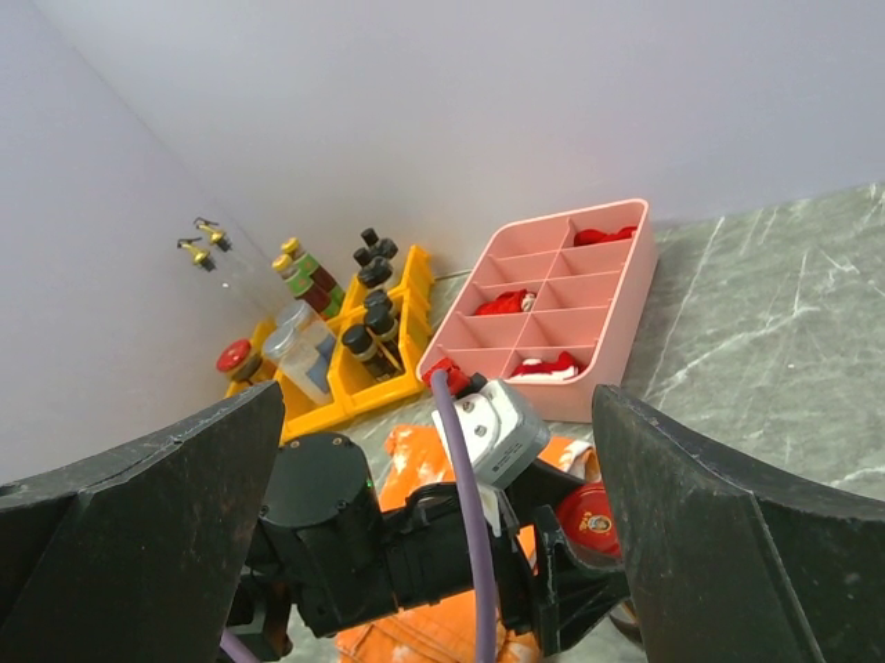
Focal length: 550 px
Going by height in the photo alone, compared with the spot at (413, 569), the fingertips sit higher.
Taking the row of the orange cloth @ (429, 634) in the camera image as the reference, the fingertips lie above it.
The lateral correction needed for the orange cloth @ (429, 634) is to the left.
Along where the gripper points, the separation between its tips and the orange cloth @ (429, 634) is 16 millimetres.
